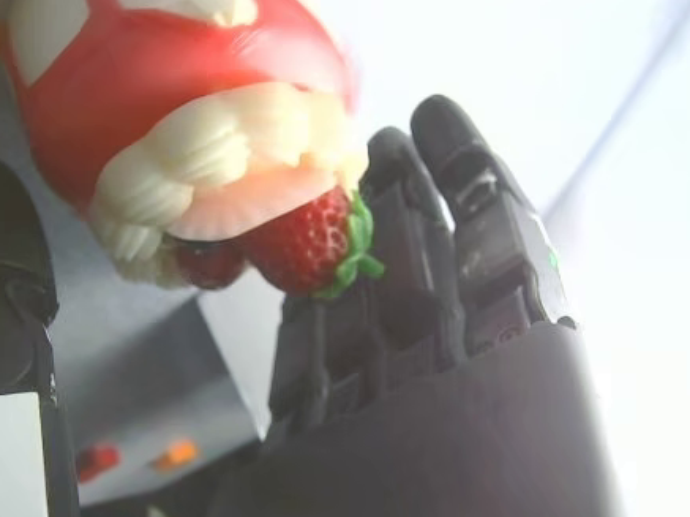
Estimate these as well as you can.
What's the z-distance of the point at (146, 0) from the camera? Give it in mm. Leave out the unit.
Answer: 81
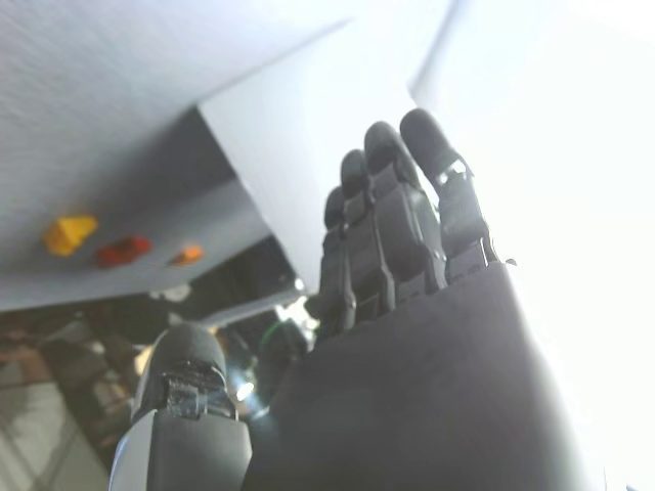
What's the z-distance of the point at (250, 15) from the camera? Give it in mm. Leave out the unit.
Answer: 201
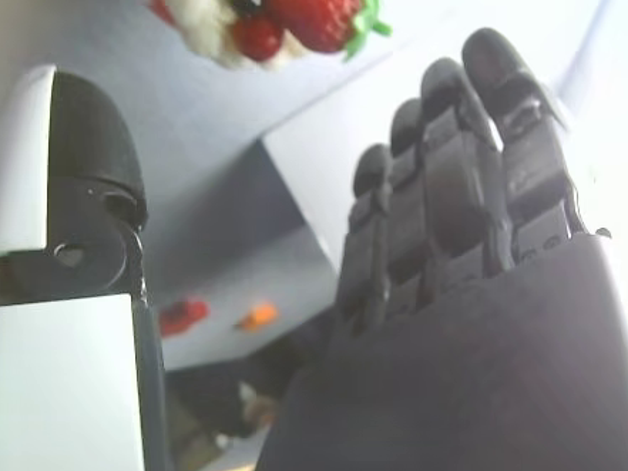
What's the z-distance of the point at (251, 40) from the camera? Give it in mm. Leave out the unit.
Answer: 125
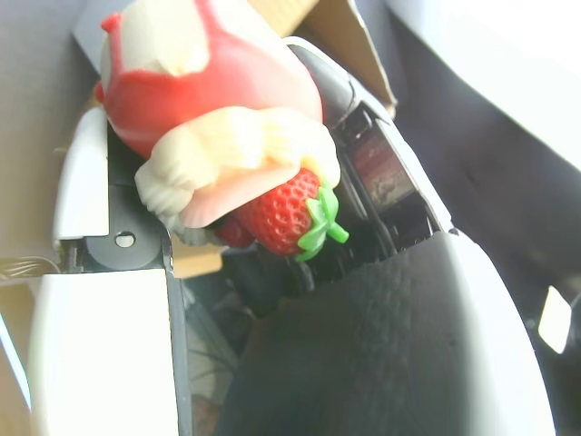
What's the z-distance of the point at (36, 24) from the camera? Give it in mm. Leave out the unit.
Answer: 206
